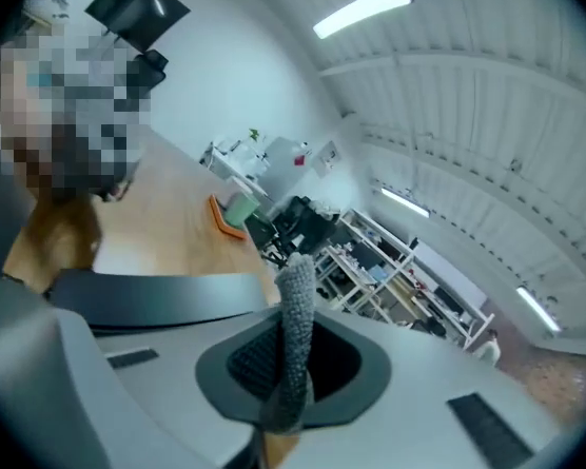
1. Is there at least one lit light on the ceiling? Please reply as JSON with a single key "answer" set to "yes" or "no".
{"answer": "yes"}
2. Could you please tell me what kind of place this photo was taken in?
An indoor workshop or lab
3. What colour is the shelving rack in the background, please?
White
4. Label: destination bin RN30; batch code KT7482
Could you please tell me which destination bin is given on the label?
RN30
5. Would you say the spot @ <297, 310> sits under 20 centimetres away from the camera? Return a boolean.
True
